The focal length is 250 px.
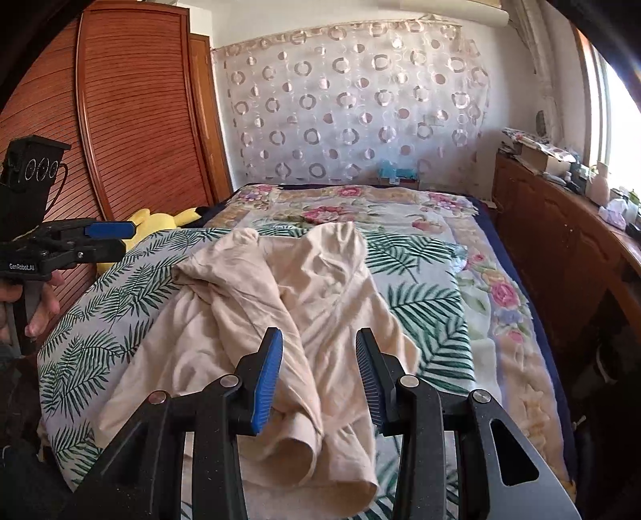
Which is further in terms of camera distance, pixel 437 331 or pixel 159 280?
pixel 159 280

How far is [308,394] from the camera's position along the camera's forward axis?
0.165m

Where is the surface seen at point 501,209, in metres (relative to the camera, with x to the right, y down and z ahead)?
(1.347, -0.480, 1.428)

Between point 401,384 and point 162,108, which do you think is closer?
point 401,384

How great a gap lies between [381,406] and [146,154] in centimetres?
125.2

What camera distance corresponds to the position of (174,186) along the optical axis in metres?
1.063

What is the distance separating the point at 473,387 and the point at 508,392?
1.129 ft

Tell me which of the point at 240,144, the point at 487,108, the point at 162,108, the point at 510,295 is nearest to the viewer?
the point at 510,295

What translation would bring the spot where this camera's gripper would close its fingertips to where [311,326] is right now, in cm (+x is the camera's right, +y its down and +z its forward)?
(-0.7, 1.3, 10.8)

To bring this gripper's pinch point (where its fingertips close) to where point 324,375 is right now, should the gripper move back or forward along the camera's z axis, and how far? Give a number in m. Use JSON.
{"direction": "forward", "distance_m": 0.065}

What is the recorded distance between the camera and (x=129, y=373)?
202 millimetres

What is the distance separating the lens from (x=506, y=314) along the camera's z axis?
518 millimetres

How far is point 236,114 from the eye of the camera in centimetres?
179.9

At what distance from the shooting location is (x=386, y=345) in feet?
0.681

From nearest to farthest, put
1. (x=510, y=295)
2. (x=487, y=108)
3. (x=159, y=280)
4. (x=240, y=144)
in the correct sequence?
(x=159, y=280)
(x=510, y=295)
(x=487, y=108)
(x=240, y=144)

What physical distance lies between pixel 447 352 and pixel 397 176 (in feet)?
5.664

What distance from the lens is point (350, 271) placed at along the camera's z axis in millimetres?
289

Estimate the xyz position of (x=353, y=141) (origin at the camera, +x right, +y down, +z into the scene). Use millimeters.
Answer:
(284, -1038, 1734)

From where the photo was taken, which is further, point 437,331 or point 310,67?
point 310,67

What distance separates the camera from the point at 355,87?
146.3 centimetres

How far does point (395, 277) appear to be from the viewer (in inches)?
11.58

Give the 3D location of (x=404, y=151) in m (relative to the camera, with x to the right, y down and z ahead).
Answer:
(0.659, -0.942, 1.660)

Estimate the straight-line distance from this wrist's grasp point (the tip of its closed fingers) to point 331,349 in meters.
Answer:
0.093

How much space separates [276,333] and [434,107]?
6.452 ft

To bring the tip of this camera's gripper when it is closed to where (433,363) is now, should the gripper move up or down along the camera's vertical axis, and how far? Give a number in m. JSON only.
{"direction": "down", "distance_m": 0.042}

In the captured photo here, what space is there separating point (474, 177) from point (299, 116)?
146.0cm

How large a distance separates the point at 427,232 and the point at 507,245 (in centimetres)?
97.3
